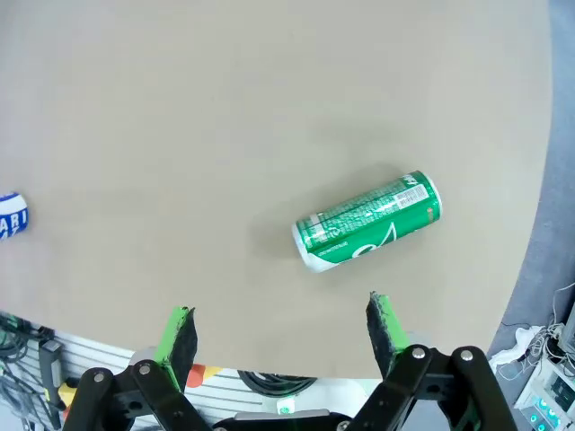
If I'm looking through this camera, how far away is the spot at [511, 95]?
around 29.4 cm
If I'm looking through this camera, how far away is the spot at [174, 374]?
around 10.3 cm
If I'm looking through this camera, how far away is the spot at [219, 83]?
around 28.7 cm
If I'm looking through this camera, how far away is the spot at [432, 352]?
around 10.0 cm
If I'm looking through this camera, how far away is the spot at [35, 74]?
around 27.0 cm
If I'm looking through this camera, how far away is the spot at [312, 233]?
around 27.9 cm
